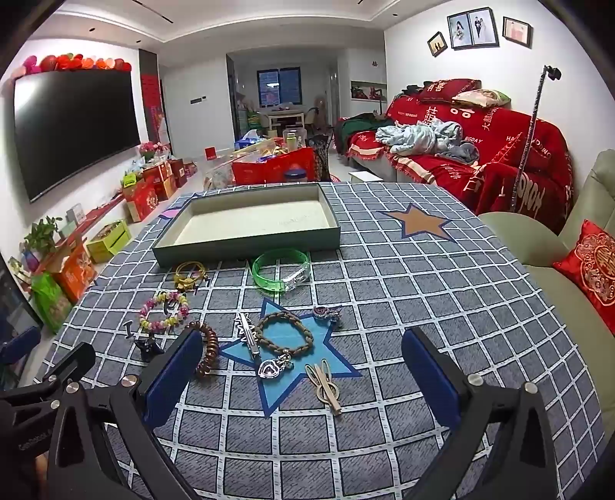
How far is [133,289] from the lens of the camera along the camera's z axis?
0.291m

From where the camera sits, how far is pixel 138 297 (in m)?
0.278

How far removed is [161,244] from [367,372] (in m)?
0.355

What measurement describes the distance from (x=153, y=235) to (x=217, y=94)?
4.799 metres

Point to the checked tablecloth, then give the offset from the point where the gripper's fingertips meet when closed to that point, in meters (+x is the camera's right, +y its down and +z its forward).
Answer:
(423, 308), offset (0.138, 0.015, 0.112)

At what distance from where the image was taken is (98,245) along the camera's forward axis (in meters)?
1.317

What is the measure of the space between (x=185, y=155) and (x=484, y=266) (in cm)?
520.9

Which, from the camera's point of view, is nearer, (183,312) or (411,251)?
(183,312)

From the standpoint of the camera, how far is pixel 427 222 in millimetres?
404

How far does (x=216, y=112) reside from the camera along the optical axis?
3.853m

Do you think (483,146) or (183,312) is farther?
(483,146)

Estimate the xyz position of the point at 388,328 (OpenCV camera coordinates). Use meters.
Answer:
(0.090, 0.067, 0.225)

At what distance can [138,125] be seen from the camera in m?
2.253

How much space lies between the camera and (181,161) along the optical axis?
2.635 meters

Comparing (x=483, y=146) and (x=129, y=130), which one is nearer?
(x=483, y=146)

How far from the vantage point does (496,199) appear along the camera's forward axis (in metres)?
0.670

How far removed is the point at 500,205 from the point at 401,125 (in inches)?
85.59

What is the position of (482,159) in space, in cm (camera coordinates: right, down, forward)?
(124.0, -70.9, 114.4)

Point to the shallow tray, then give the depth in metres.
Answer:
[245, 240], 0.320 metres
